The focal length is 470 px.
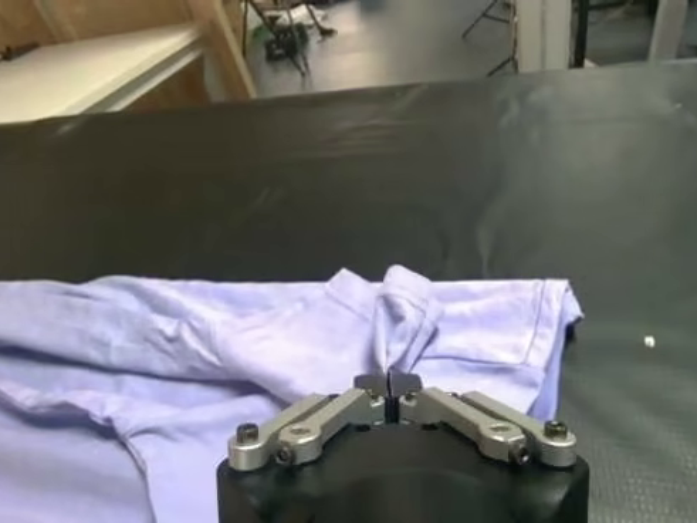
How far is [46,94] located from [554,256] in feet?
3.55

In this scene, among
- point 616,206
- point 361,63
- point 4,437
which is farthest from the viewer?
point 361,63

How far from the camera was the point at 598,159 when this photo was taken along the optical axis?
38.0cm

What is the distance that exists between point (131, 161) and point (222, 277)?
0.32 m

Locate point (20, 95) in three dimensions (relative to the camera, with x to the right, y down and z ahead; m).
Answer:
(-0.708, -0.357, 1.036)

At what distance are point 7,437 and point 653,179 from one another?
1.521ft

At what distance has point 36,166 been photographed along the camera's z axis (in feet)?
2.20

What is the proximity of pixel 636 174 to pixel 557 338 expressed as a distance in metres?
0.18

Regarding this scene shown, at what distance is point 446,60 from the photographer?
2.86 meters

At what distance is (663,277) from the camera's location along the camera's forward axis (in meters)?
0.28

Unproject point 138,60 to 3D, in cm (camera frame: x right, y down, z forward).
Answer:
(-46.2, -44.1, 104.9)

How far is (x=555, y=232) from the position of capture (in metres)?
0.33

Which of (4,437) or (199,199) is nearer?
(4,437)

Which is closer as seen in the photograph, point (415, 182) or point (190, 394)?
point (190, 394)

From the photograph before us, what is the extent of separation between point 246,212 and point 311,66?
3.24 meters

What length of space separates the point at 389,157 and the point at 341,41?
3.60 m

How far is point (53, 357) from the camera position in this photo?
0.32 metres

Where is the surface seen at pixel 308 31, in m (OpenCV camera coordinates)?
(-0.342, -1.982, 4.089)

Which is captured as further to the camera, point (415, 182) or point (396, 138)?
point (396, 138)

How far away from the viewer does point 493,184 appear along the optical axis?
38.8cm

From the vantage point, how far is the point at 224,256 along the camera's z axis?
40.0cm

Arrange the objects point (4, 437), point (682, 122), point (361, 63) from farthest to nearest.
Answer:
point (361, 63) → point (682, 122) → point (4, 437)

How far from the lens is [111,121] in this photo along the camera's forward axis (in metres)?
0.74
